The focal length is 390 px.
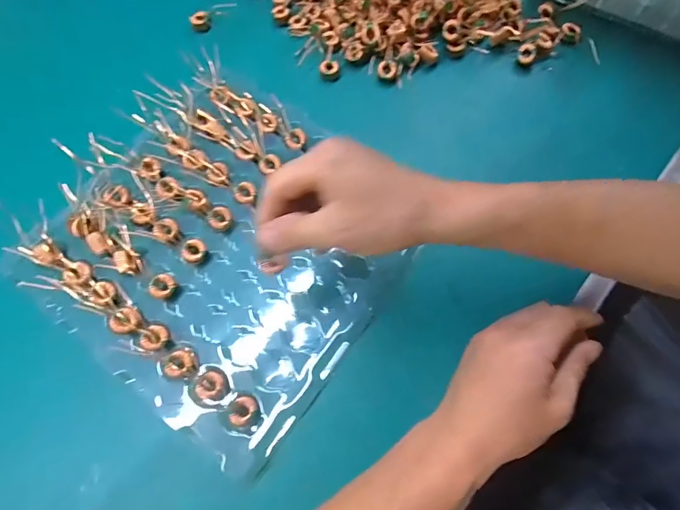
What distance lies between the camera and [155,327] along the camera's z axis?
1.080 ft

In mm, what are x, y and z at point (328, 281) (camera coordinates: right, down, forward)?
(-9, 23, 340)

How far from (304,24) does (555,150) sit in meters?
0.309

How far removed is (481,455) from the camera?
0.800 ft

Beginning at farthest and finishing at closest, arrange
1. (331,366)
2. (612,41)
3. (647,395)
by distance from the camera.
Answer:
(612,41), (647,395), (331,366)

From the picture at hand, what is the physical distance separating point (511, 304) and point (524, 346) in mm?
81

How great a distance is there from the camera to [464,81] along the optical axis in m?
0.428

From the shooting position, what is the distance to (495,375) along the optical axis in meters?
0.254

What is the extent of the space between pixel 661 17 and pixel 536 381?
0.398m

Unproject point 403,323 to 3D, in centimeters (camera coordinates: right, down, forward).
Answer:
(5.6, 6.1, 34.2)

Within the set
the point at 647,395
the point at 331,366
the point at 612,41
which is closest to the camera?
the point at 331,366

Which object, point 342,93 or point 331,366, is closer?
point 331,366

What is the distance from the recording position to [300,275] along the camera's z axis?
0.347 m

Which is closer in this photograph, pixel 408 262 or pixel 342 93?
pixel 408 262

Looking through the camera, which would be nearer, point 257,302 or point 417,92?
point 257,302

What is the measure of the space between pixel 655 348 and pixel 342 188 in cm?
37.4

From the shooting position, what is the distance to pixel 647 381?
1.194ft

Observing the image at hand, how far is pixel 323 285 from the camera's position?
34.1cm

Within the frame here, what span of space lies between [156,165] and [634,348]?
505 mm

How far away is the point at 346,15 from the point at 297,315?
339 millimetres

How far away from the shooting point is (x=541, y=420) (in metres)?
0.244

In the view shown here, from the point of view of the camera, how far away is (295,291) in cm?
34.4

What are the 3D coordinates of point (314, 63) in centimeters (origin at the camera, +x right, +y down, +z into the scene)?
(-2.8, -21.1, 43.3)
